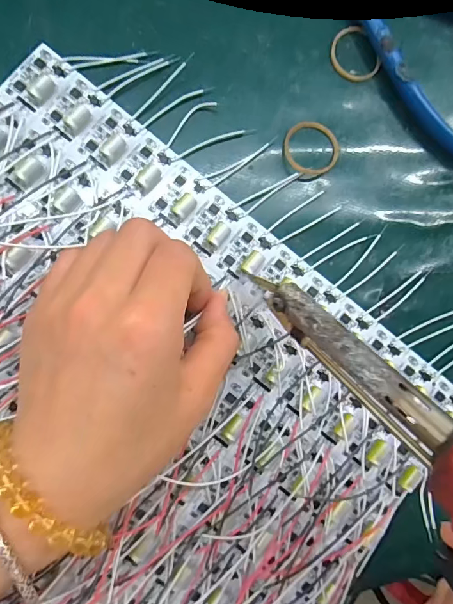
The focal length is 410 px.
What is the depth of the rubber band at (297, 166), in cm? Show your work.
Opposite edges: (310, 121), (310, 179)
Real size ≈ 3.1 cm
Size in pixels = 179 - 121 = 58 px
Distance = focal length · real size / size in pixels = 410 · 3.1 / 58 = 21.9 cm
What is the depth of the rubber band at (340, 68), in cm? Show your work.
Opposite edges: (340, 30), (369, 80)
Real size ≈ 3.2 cm
Size in pixels = √((369 - 340)² + (80 - 30)²) = 58 px
Distance = focal length · real size / size in pixels = 410 · 3.2 / 58 = 22.6 cm
